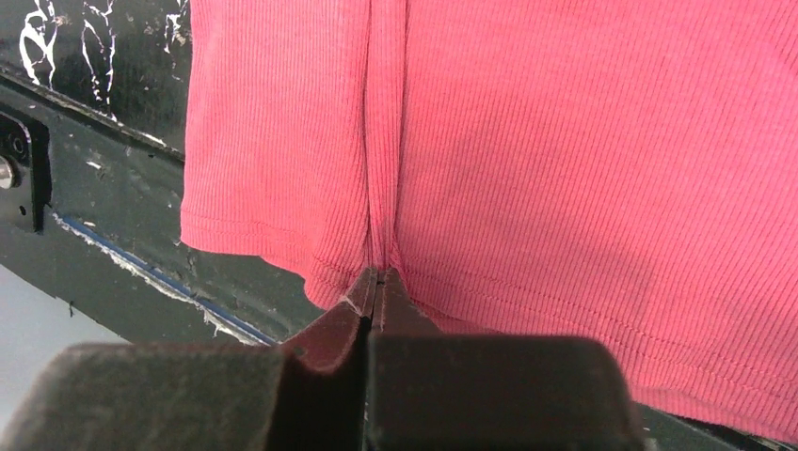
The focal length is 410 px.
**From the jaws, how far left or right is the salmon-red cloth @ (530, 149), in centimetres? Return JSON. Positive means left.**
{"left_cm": -4.9}

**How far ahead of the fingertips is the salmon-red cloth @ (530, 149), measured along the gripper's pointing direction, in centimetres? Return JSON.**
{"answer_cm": 1.9}

